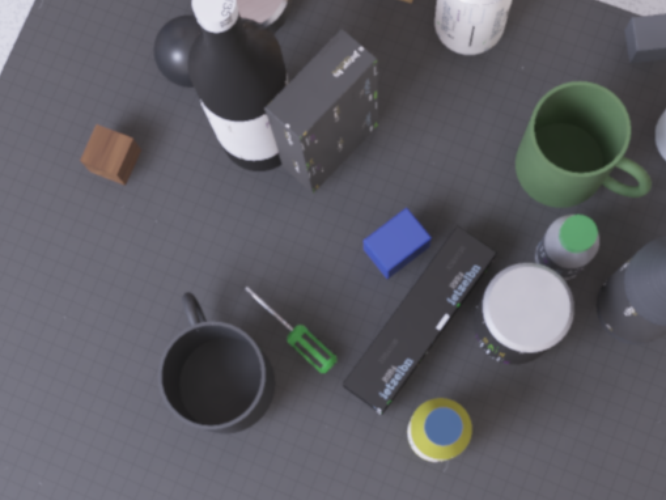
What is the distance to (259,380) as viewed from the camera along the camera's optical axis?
103.4cm

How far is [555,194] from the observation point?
101.7 centimetres

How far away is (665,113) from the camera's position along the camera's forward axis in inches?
40.72

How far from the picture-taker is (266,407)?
1.01 metres

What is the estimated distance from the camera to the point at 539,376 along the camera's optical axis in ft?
3.37

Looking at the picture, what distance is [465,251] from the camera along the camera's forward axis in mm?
1013

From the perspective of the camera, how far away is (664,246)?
88.4 centimetres

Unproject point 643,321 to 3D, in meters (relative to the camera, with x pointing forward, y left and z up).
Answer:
(0.921, -0.251, -0.058)

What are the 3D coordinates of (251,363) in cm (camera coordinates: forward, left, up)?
(103.7, 7.5, -10.4)

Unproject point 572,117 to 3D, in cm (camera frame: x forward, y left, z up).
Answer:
(105.0, -21.9, 12.1)

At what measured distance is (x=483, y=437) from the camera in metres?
1.02

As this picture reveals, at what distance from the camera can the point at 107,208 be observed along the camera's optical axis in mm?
1077
